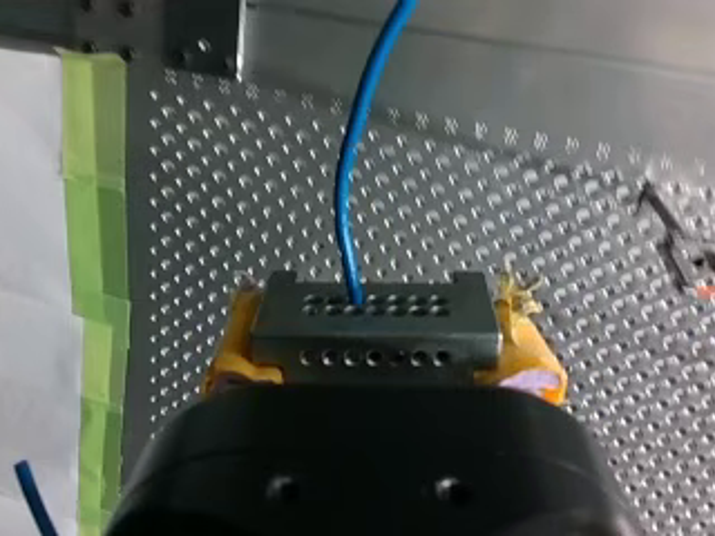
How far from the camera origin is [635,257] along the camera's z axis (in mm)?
454

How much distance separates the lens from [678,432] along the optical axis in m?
0.496

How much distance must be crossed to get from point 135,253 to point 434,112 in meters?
0.261

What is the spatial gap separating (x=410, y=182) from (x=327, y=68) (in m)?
0.095

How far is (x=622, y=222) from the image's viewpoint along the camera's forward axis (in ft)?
1.467

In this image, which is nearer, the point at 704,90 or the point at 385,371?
the point at 385,371

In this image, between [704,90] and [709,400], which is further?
[709,400]

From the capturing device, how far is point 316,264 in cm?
50.6

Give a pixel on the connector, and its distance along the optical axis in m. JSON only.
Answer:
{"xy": [372, 324], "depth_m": 0.114}

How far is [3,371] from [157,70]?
32.6 centimetres

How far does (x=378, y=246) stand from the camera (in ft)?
1.607

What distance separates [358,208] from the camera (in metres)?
0.482

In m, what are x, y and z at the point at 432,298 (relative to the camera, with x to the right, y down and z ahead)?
(0.014, 0.005, 0.121)

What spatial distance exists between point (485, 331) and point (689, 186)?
1.237 ft

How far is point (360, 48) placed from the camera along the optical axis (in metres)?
0.441

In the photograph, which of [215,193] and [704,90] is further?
[215,193]

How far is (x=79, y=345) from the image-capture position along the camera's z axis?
0.583m

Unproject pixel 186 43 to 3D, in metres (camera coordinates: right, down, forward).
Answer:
(-0.116, -0.152, 0.460)
